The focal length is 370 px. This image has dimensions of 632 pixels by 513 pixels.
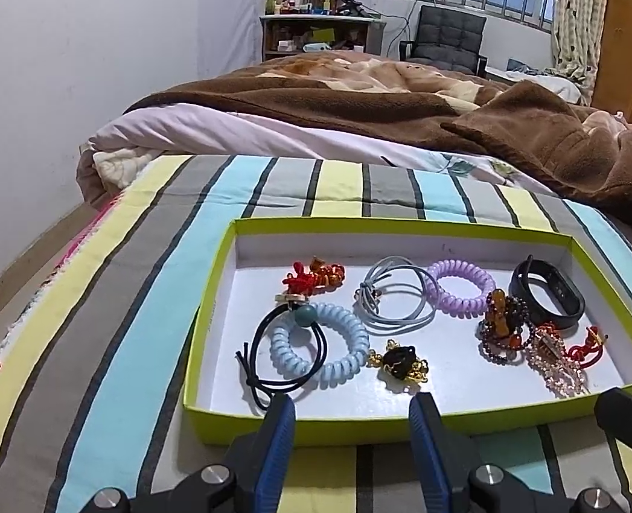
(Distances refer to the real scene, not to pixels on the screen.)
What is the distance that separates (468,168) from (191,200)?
40.9 cm

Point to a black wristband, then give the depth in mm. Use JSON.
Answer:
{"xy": [549, 291], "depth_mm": 252}

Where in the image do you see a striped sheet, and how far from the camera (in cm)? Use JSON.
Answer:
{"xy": [114, 346], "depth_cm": 20.4}

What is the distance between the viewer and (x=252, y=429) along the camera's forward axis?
0.471 ft

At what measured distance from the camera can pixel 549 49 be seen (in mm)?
1905

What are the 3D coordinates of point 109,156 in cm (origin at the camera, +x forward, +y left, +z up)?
(59.5, 38.1, 19.6)

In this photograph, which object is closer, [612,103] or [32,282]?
[32,282]

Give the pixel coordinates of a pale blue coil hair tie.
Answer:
(355, 337)

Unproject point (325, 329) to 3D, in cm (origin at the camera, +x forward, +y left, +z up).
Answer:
(21.7, -0.5, -4.3)

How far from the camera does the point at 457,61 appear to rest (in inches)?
81.03

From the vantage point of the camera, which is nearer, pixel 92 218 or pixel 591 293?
pixel 591 293

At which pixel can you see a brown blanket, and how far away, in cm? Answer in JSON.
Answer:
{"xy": [567, 146], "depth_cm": 55.4}

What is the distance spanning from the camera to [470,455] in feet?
0.246

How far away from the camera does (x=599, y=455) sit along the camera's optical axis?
0.143 meters

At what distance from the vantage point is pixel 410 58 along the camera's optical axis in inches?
85.76

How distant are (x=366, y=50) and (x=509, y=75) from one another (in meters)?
0.937

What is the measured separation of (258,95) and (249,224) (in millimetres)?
520

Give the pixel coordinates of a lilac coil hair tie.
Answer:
(460, 288)

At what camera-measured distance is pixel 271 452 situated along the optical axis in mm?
80

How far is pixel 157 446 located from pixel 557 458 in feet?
0.692

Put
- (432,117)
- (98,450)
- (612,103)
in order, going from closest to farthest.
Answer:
(98,450)
(432,117)
(612,103)

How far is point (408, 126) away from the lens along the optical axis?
27.40 inches

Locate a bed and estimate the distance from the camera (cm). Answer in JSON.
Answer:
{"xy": [386, 195], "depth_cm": 35.0}
